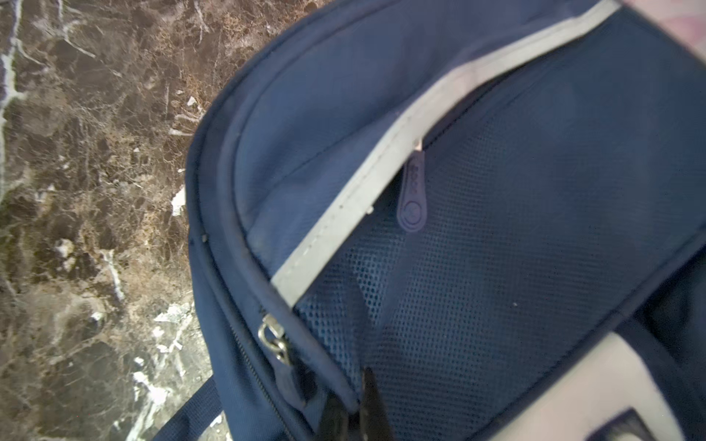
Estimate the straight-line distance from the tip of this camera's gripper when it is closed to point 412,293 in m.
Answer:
0.03

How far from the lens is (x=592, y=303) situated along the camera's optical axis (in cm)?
10.7

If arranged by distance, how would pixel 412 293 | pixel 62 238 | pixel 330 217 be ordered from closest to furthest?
pixel 330 217 → pixel 412 293 → pixel 62 238

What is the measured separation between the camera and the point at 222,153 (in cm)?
9.2

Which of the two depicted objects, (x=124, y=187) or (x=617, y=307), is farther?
(x=124, y=187)

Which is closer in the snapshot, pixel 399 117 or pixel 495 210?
pixel 399 117

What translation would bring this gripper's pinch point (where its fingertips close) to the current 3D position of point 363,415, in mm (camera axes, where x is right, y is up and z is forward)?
(3, 1, -28)

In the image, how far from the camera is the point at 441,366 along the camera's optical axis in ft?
0.32

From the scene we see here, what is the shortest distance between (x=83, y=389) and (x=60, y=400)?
16 mm

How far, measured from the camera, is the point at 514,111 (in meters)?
0.11

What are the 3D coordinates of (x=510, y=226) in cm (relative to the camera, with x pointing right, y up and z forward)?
(7.1, -0.2, 10.9)

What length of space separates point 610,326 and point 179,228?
0.29 metres

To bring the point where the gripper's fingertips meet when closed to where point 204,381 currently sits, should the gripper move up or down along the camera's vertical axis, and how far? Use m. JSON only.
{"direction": "down", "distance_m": 0.064}

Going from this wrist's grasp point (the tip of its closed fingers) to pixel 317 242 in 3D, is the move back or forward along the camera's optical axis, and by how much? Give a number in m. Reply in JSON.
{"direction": "back", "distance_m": 0.023}

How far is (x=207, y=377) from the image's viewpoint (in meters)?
0.19

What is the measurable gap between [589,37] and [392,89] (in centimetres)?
11.3

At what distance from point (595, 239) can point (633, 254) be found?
0.054 ft

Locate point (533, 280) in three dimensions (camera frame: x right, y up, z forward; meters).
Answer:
(0.080, -0.024, 0.107)

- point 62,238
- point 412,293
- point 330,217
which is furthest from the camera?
point 62,238

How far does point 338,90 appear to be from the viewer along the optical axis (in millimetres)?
97

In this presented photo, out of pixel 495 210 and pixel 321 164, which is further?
pixel 495 210

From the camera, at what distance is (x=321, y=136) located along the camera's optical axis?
93 mm

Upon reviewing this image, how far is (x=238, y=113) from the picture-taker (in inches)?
3.71

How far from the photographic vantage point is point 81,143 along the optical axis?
0.773 ft

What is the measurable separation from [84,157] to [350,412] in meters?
0.32

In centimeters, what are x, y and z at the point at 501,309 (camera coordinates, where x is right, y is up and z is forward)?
(6.4, -3.5, 10.4)

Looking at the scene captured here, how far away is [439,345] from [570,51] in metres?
0.15
